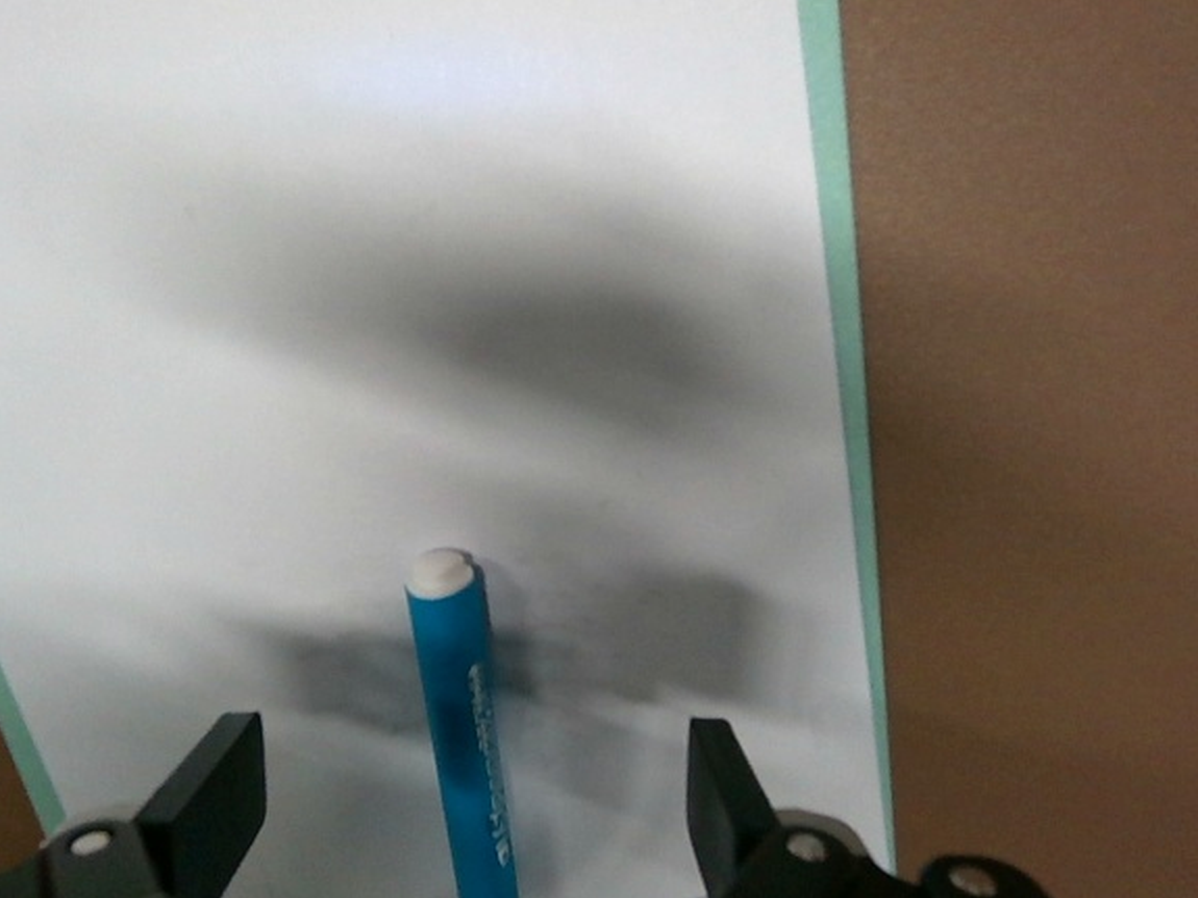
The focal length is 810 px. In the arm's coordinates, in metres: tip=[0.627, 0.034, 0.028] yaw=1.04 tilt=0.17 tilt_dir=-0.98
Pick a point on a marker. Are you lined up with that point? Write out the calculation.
Marker: pixel (459, 763)
Going straight down, the gripper lands at: (494, 692)
Error right in the image ~ -0.008 m
Error up in the image ~ -0.018 m
Image right, in the arm's axes = (cos(yaw), sin(yaw)) = (cos(1.04), sin(1.04)) = (0.506, 0.862)
Image up, in the arm's axes = (-sin(yaw), cos(yaw)) = (-0.862, 0.506)
Move = error right * image right + error up * image up = -0.008 * (0.506, 0.862) + (-0.018) * (-0.862, 0.506) = (0.011, -0.016) m
New position = tip + move = (0.627, 0.034) + (0.011, -0.016) = (0.638, 0.018) m
Distance to move = sqrt(0.011**2 + (-0.016)**2) = 0.019 m
Lined up (within 0.02 m)? 0.019 < 0.02, so yes
